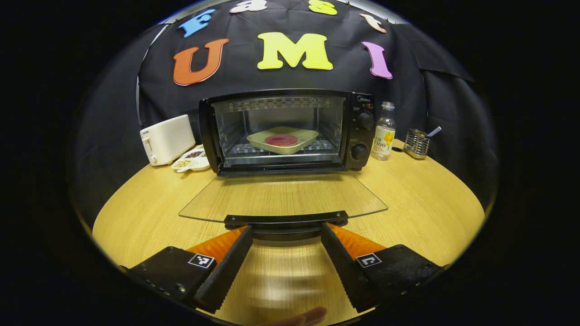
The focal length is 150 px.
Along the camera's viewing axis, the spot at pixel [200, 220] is 0.190 meters out.
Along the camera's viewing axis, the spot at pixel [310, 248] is 0.152 meters out.
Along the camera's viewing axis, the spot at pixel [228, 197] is 0.248 meters out.
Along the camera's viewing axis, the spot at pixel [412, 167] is 0.311 meters out.
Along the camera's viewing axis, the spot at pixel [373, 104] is 0.216 meters out.
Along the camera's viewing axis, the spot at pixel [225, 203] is 0.233 meters out.
